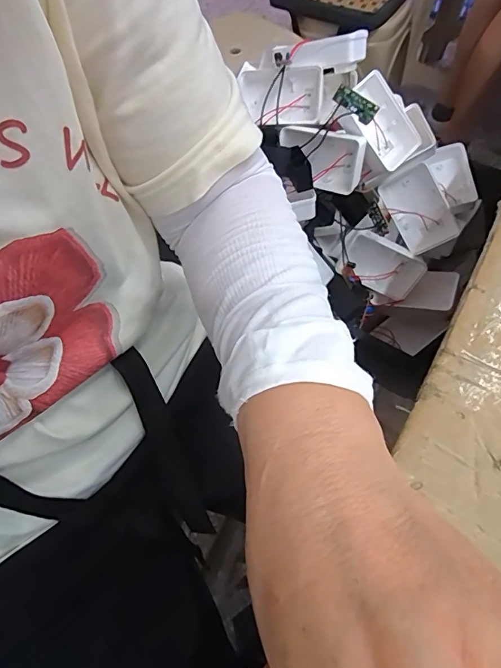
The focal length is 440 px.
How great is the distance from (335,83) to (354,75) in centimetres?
2.1

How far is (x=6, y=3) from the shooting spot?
0.152m

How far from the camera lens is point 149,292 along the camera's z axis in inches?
11.38

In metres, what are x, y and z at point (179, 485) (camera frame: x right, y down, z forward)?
(-0.059, 0.125, 0.364)

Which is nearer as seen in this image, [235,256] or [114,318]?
[235,256]

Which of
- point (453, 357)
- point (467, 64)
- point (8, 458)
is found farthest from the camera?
point (467, 64)

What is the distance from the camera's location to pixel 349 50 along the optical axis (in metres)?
0.426

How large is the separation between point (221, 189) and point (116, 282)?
8.6 cm

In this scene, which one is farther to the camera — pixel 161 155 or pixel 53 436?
pixel 53 436

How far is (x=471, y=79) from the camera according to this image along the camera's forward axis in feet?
3.812

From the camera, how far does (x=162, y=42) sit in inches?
7.79

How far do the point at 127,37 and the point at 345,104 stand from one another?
28.7cm

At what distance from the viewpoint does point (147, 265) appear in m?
0.281

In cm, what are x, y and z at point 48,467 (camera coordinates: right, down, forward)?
(-13.9, 9.1, 29.8)

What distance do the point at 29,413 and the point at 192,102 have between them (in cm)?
19.5

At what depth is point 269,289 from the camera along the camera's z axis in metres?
0.204

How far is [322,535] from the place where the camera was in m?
0.126

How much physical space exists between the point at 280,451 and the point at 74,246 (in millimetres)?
144

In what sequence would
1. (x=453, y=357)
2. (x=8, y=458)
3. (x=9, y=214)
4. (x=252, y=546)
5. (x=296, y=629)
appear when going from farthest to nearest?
(x=8, y=458), (x=453, y=357), (x=9, y=214), (x=252, y=546), (x=296, y=629)

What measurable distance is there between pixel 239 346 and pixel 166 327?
0.639ft

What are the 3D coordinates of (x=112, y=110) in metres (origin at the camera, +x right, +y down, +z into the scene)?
(-0.068, -0.110, 0.208)

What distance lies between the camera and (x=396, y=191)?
0.505 metres

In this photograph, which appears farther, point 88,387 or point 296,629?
point 88,387
